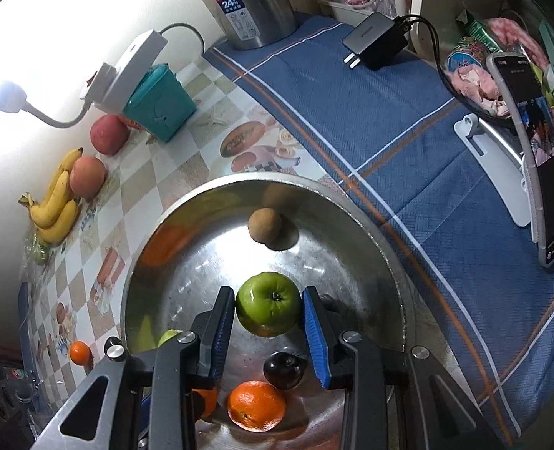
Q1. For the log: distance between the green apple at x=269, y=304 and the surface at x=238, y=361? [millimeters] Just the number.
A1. 91

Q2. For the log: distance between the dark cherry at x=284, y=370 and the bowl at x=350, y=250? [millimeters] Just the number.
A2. 90

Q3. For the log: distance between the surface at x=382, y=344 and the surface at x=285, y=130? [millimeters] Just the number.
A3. 201

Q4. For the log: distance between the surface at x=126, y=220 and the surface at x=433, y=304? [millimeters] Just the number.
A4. 335

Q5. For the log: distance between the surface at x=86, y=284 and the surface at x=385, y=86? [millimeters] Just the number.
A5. 471

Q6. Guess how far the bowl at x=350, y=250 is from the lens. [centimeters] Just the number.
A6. 15.2

